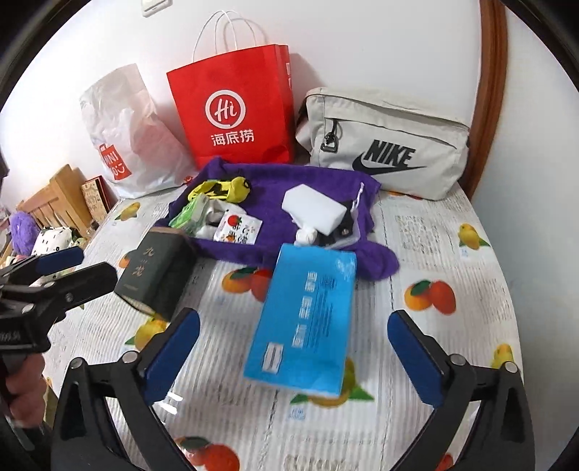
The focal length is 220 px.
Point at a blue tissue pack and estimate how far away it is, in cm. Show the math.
Pixel: (308, 322)
Endpoints: (261, 311), (350, 326)
Size in the image = √((350 - 261)² + (326 - 311)²) = 90 px
Physical size ≈ 8.6 cm
Depth = focal length × physical size / size in the image = 220 × 8.6 / 90 = 21.0 cm
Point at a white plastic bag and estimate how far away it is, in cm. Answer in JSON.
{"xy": [126, 137], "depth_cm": 31.8}
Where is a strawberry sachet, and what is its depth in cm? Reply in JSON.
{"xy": [237, 226], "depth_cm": 33.8}
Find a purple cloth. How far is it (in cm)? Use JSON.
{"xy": [274, 180], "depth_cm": 43.4}
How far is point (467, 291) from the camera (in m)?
0.25
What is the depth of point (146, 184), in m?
0.42
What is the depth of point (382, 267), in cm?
27.7
